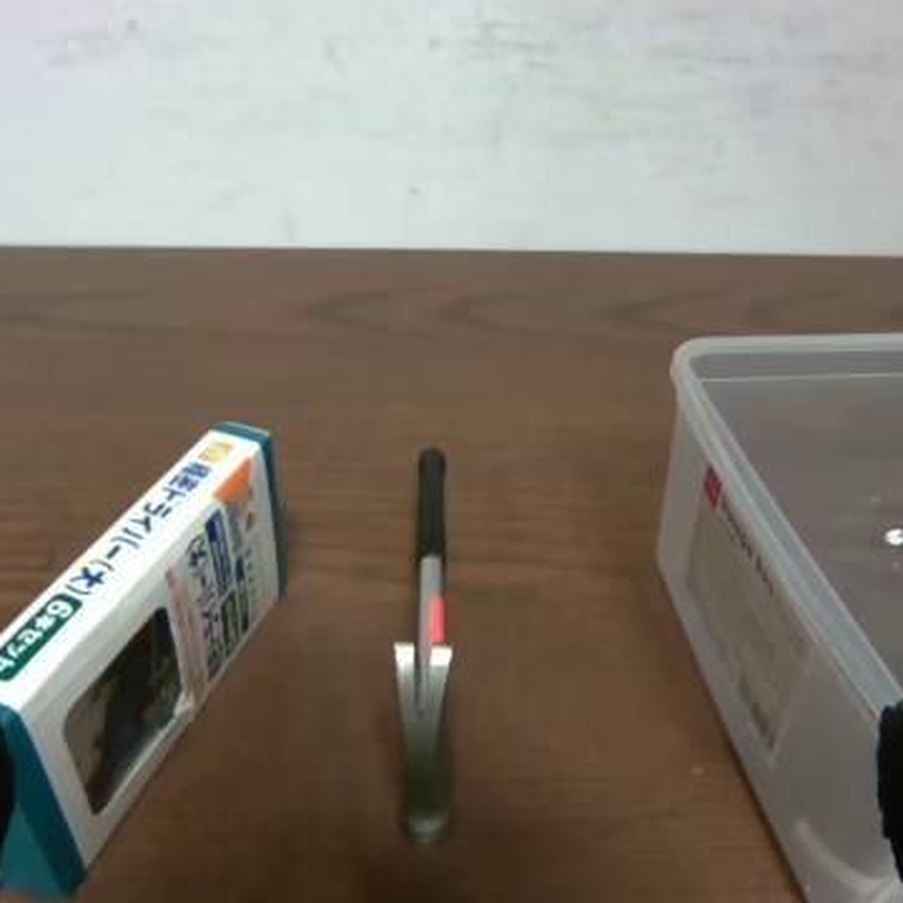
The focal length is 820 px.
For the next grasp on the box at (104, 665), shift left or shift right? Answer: The answer is left.
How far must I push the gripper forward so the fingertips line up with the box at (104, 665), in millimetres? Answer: Approx. 100 mm.
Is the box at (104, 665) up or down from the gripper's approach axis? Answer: It's down.
